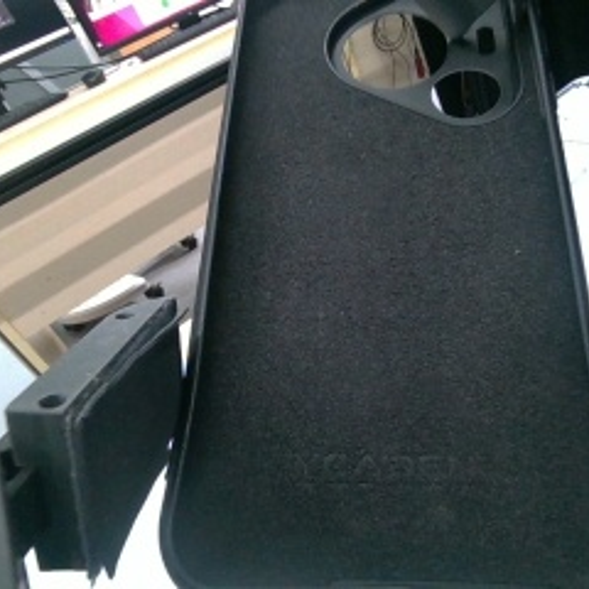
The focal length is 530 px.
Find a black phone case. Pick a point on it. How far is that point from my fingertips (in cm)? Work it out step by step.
Where the fingertips would meet: at (383, 325), depth: about 11.2 cm
Black phone case: at (396, 460), depth: about 8.2 cm
Ahead = object depth - fingertip depth = 8.2 - 11.2 = -3.0 cm
Right of the fingertips: about -0.1 cm
Down from the fingertips: about 1.9 cm
Distance = sqrt(ahead^2 + right^2 + down^2) = sqrt((-3.0)^2 + (-0.1)^2 + 1.9^2) = 3.6 cm
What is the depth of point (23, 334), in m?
1.315
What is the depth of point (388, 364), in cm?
8.9
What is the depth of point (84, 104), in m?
1.232
